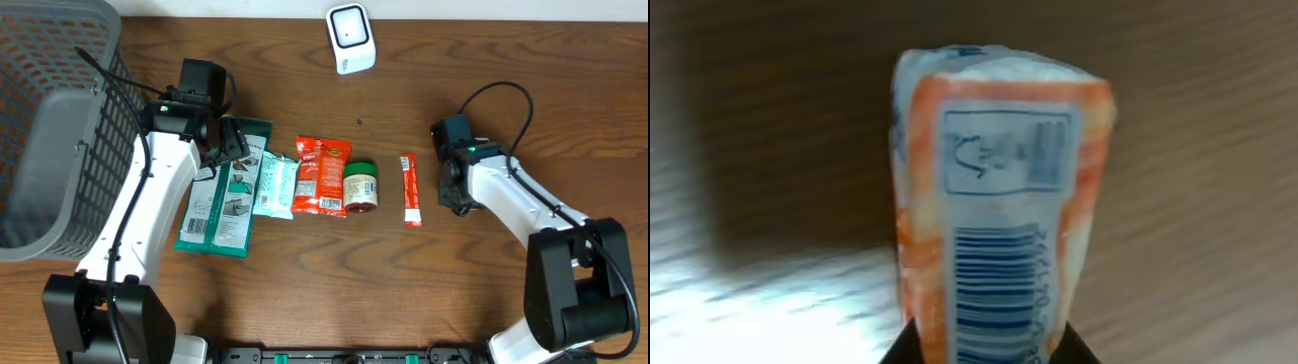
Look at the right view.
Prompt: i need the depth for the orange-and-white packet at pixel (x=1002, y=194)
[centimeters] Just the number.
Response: 6.8

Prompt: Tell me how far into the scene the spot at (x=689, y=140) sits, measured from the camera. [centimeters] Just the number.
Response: 9.8

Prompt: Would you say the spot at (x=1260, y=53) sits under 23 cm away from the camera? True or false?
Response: true

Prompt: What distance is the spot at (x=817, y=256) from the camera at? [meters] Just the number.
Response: 0.113

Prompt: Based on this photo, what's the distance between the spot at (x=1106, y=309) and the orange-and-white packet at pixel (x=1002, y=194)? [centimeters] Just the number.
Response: 9.5

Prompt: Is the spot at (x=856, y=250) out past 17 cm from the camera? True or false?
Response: false

